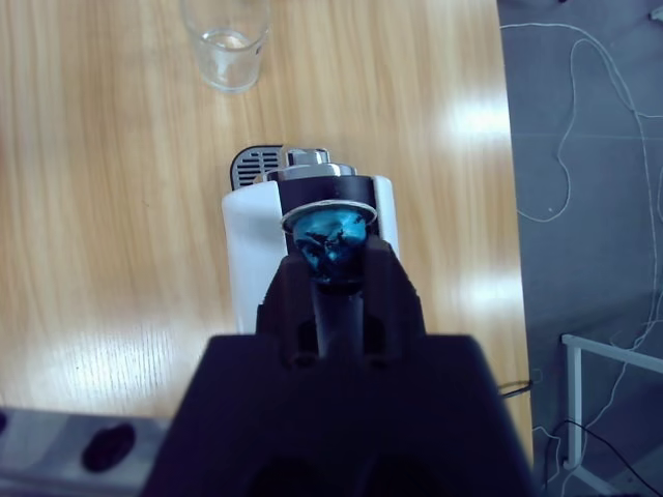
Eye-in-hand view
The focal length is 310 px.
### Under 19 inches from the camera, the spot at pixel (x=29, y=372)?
Yes.

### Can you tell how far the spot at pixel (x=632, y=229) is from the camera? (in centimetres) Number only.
176.7

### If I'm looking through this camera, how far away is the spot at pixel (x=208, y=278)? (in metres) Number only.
0.334

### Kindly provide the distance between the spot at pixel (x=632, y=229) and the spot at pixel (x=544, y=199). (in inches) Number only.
29.4

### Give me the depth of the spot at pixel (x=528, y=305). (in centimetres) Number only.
151.4

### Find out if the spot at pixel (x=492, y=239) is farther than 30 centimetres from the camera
Yes.

